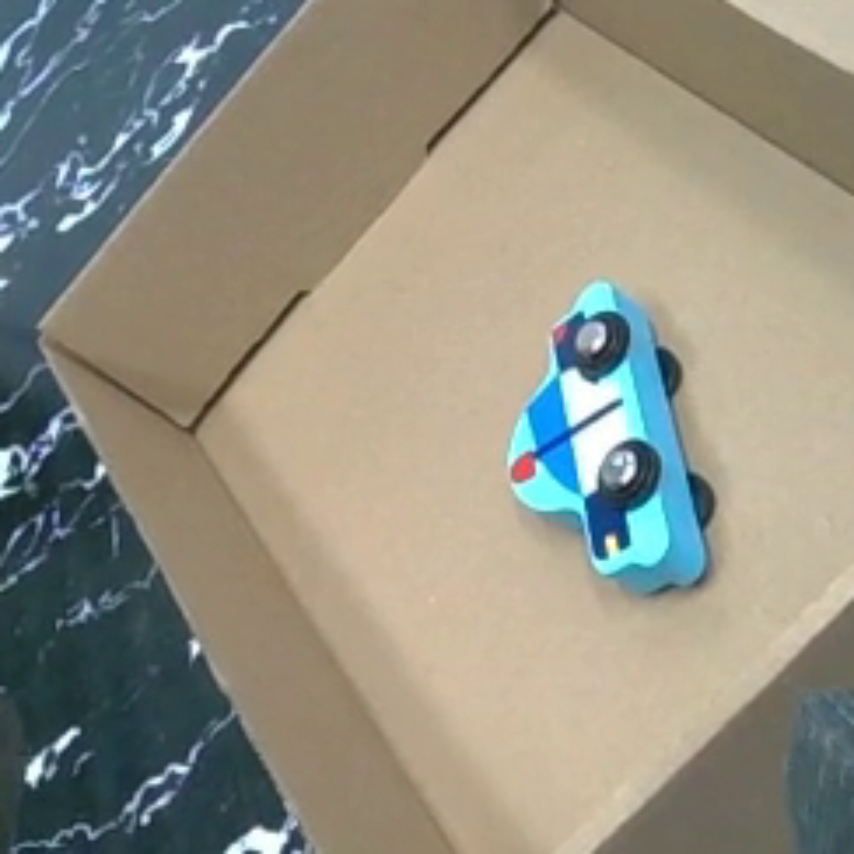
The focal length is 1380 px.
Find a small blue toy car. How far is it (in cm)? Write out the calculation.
Location: (593, 442)
Edge pixels: (511, 468), (674, 425)
Size in the image = √((674 − 511)² + (468 − 425)²) = 169 px
Physical size ≈ 4.2 cm
Distance from the camera = focal length × physical size ÷ size in the image = 1380 × 4.2 ÷ 169 = 34.3 cm
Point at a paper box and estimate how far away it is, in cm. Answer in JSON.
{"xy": [789, 22], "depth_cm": 28.6}
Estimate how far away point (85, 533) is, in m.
0.473
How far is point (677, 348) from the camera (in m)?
0.346
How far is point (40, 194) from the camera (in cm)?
58.7
